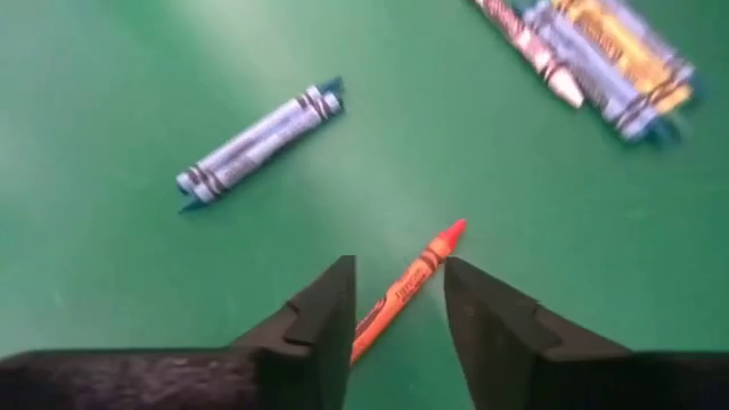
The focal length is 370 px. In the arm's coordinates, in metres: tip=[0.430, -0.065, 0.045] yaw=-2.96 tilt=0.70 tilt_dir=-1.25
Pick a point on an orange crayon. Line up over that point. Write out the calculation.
Orange crayon: at (406, 289)
Where the gripper would land: (405, 291)
Offset right in the image ≈ 0.000 m
Offset up in the image ≈ 0.001 m
Image right, in the arm's axes = (cos(yaw), sin(yaw)) = (cos(-2.96), sin(-2.96)) = (-0.984, -0.181)
Image up, in the arm's axes = (-sin(yaw), cos(yaw)) = (0.181, -0.984)
Move = offset right × image right + offset up × image up = 0.000 × (-0.984, -0.181) + 0.001 × (0.181, -0.984) = (0.000, -0.001) m
Goal = tip + move = (0.430, -0.065) + (0.000, -0.001) = (0.430, -0.066) m
Length of the move = √(0.000² + (-0.001)²) = 0.001 m
Lined up already (within 0.02 m)? 0.001 < 0.02, so yes
